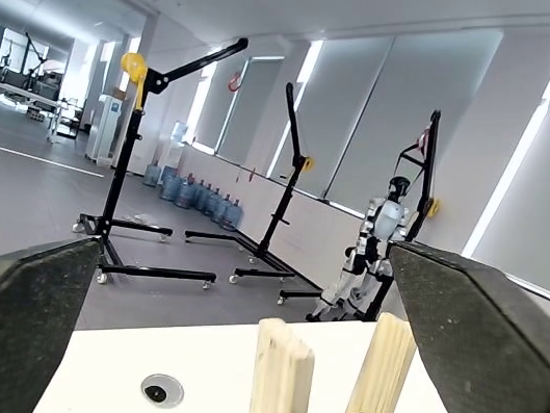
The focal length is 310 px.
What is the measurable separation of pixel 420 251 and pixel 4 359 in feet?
0.332

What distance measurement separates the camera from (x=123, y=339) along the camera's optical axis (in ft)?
1.495

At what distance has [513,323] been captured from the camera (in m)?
0.064

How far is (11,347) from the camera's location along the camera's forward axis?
0.060 meters

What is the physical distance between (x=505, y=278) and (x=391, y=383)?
27.5 cm

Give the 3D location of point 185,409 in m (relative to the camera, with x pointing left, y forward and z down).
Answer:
(0.115, 0.387, 0.260)

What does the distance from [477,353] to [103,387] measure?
434 millimetres

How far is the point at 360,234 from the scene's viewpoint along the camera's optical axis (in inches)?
88.35

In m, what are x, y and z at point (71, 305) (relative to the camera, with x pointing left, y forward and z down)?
(0.052, 0.077, 0.025)

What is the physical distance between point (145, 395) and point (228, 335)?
0.216 metres

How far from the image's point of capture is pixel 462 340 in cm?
7.0

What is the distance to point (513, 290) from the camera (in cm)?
7.0

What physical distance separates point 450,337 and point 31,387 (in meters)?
0.094

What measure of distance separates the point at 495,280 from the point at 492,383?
21 mm

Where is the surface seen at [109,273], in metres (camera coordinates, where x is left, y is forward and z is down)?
(1.097, 2.005, 0.442)

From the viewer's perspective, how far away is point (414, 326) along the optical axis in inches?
3.51

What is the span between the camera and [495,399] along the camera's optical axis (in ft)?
0.211

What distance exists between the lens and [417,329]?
3.41 inches
